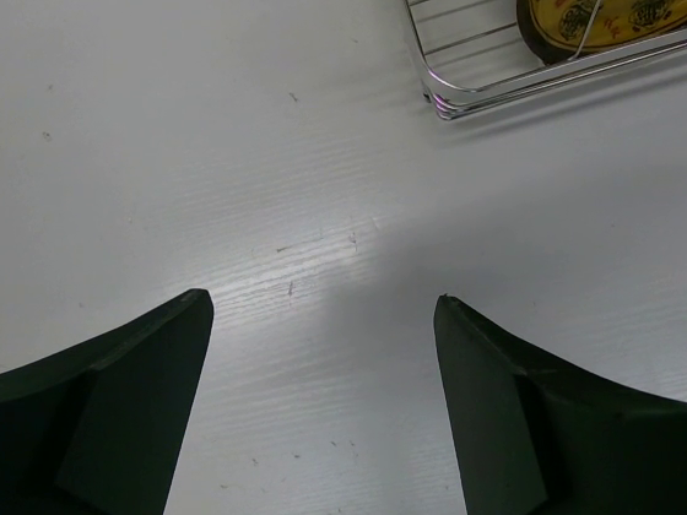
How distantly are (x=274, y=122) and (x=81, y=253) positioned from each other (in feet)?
0.502

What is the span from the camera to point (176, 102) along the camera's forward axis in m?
0.308

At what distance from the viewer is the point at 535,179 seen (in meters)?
0.290

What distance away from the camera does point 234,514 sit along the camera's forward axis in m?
0.303

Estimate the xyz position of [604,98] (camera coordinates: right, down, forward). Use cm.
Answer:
(15.6, -9.5, 28.6)

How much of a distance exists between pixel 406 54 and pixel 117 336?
255 mm

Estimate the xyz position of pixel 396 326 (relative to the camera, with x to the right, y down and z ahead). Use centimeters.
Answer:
(3.3, 4.2, 29.5)

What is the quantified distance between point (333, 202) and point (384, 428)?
142mm

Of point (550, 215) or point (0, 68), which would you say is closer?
point (550, 215)

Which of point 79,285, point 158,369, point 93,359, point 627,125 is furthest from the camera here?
point 79,285

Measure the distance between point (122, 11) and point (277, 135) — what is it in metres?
0.136

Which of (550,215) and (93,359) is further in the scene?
(550,215)

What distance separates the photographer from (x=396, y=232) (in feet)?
0.972

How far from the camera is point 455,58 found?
0.964 ft

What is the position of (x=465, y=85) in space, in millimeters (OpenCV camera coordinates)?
(75, -106, 293)

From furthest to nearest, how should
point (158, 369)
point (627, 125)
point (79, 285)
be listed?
point (79, 285) > point (627, 125) > point (158, 369)

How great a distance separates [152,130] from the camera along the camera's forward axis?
0.309 metres

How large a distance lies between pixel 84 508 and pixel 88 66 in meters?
0.314

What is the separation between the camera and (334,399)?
0.298m

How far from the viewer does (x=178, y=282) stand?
0.307m

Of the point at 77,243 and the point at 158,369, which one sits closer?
the point at 158,369

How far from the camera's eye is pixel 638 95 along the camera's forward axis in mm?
285

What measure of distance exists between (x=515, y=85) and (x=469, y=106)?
30 mm
